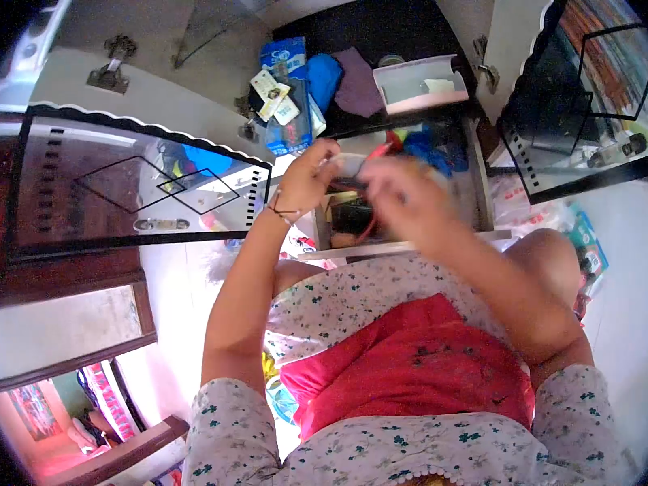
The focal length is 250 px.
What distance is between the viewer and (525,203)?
48.8 centimetres

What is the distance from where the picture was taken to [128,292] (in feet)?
3.841

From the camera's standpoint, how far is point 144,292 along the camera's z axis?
4.200 feet

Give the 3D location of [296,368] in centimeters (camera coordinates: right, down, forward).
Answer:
(-4.4, 19.0, 34.4)

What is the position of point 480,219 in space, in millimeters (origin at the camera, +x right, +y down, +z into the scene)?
(363, -58, 496)

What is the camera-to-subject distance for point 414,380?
25.8 cm

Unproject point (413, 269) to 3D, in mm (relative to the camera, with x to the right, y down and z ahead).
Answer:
(174, 51, 462)

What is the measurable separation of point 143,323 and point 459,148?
5.954 ft

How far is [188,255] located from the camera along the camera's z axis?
3.555 ft

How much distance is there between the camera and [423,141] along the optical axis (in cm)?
51.9

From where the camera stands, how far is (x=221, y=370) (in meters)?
0.267

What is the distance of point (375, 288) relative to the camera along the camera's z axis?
0.447 m

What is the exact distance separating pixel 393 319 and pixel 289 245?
417mm

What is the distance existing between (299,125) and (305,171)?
15.5 centimetres

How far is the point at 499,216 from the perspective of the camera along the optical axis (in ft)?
1.795
